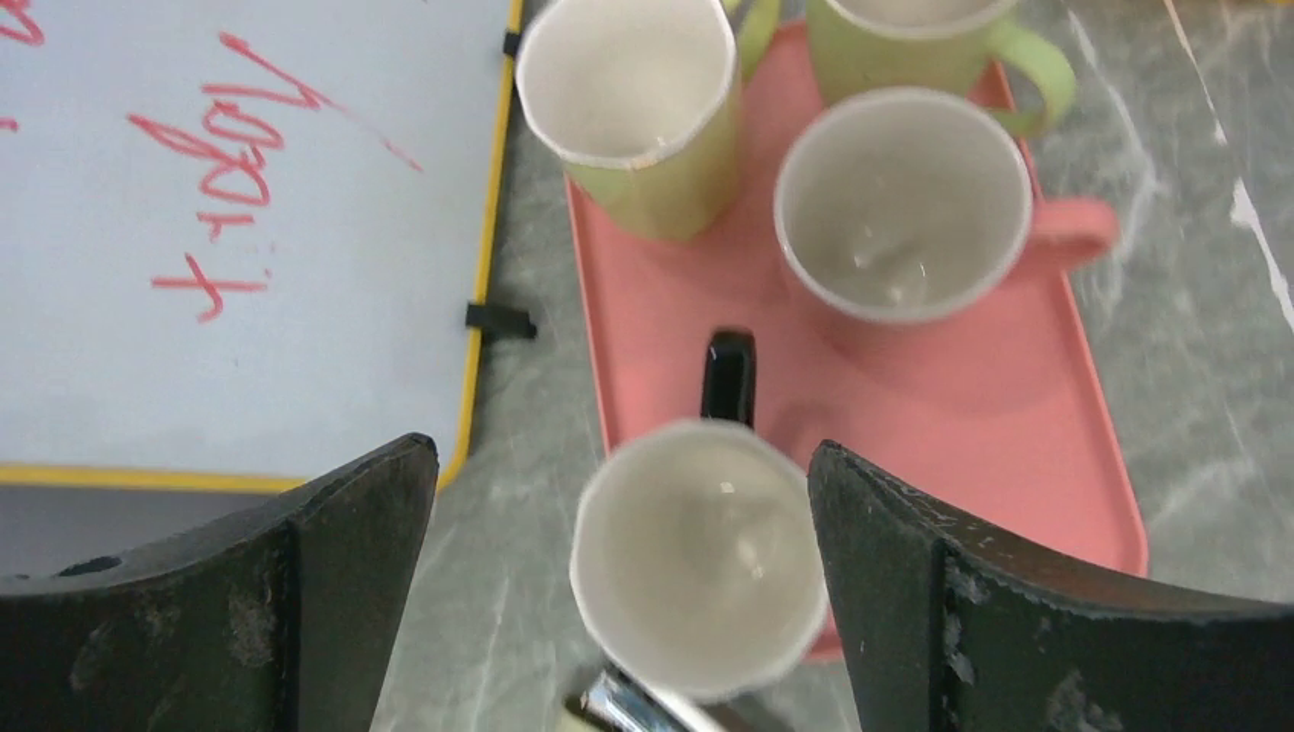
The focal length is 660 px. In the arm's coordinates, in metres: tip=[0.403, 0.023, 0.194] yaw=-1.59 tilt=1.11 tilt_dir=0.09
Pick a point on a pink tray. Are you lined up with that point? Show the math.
Pink tray: pixel (968, 410)
Where the gripper would land if it went straight down: (699, 478)
Error right in the image ≈ 0.117 m
Error up in the image ≈ 0.032 m
Image right, in the arm's axes = (cos(yaw), sin(yaw)) = (cos(-1.59), sin(-1.59)) = (-0.019, -1.000)
Image up, in the arm's axes = (-sin(yaw), cos(yaw)) = (1.000, -0.019)
Move = error right × image right + error up × image up = 0.117 × (-0.019, -1.000) + 0.032 × (1.000, -0.019) = (0.030, -0.118) m
Goal = tip + move = (0.403, 0.023) + (0.030, -0.118) = (0.433, -0.095) m
Distance to move = √(0.030² + (-0.118)²) = 0.122 m
Lined up (within 0.02 m)? 0.122 ≥ 0.02, so no
